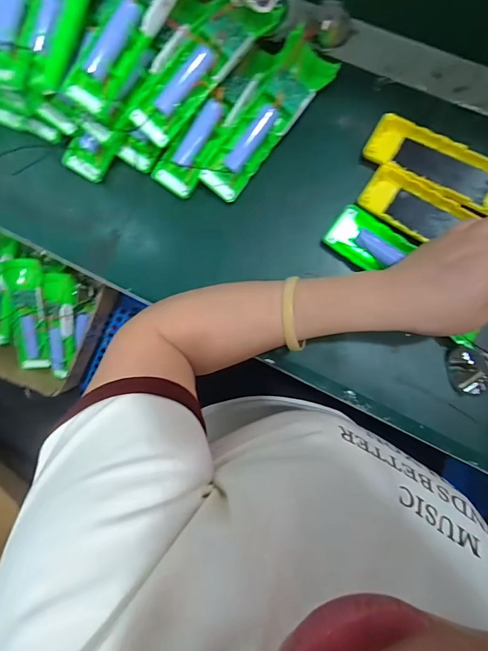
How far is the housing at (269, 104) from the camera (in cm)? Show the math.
Opposite edges: (315, 50), (205, 186)
Actual size ≈ 16.5 cm
Size in the image = √((315 - 205)² + (186 - 50)²) = 175 px
Focal length ≈ 390 px
Depth = focal length · actual size / size in the image = 390 · 16.5 / 175 = 36.8 cm
